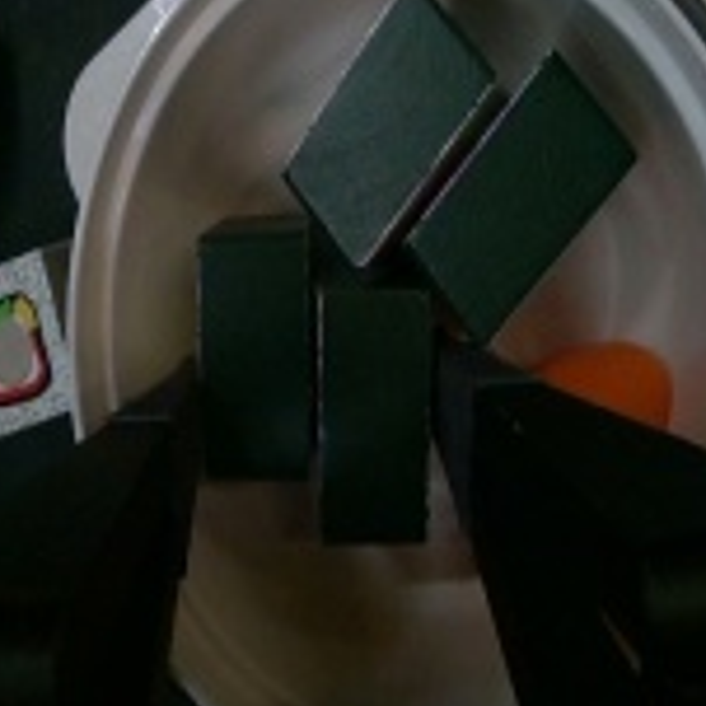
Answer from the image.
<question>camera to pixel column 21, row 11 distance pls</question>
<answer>21.3 centimetres.</answer>
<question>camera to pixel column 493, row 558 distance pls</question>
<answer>12.3 centimetres.</answer>
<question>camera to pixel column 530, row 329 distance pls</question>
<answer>15.4 centimetres.</answer>
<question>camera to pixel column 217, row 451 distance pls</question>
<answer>14.4 centimetres.</answer>
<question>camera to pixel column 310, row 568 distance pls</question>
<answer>16.7 centimetres.</answer>
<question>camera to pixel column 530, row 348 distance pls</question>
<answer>15.4 centimetres.</answer>
